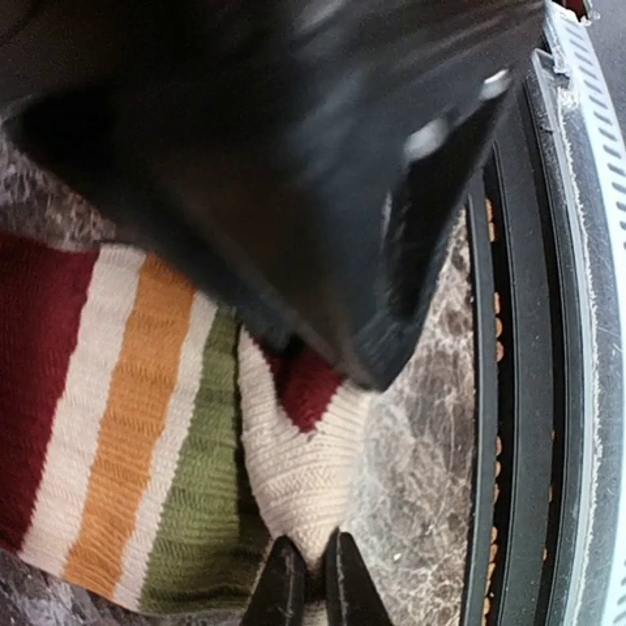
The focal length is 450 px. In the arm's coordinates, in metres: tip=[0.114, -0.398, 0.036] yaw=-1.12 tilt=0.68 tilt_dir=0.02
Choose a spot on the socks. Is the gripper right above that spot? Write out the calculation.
Socks: pixel (120, 417)
Where the gripper would land: (282, 519)
Gap right in the image ≈ -0.042 m
Gap up in the image ≈ 0.029 m
Image right, in the arm's axes = (cos(yaw), sin(yaw)) = (cos(-1.12), sin(-1.12)) = (0.436, -0.900)
Image up, in the arm's axes = (-sin(yaw), cos(yaw)) = (0.900, 0.436)
Move = gap right * image right + gap up * image up = -0.042 * (0.436, -0.900) + 0.029 * (0.900, 0.436) = (0.008, 0.050) m
New position = tip + move = (0.114, -0.398) + (0.008, 0.050) = (0.122, -0.348) m
Length of the move = sqrt(0.008^2 + 0.050^2) = 0.051 m
Lined up (within 0.02 m)? 0.051 >= 0.02, so no
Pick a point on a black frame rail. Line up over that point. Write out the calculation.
Black frame rail: pixel (513, 393)
Where the gripper would land: (282, 519)
Gap right in the image ≈ 0.085 m
Gap up in the image ≈ 0.032 m
Image right, in the arm's axes = (cos(yaw), sin(yaw)) = (cos(-1.12), sin(-1.12)) = (0.436, -0.900)
Image up, in the arm's axes = (-sin(yaw), cos(yaw)) = (0.900, 0.436)
Move = gap right * image right + gap up * image up = 0.085 * (0.436, -0.900) + 0.032 * (0.900, 0.436) = (0.066, -0.063) m
New position = tip + move = (0.114, -0.398) + (0.066, -0.063) = (0.180, -0.461) m
Length of the move = sqrt(0.066^2 + (-0.063)^2) = 0.091 m
Lined up to begin with (within 0.02 m)? 0.091 >= 0.02, so no
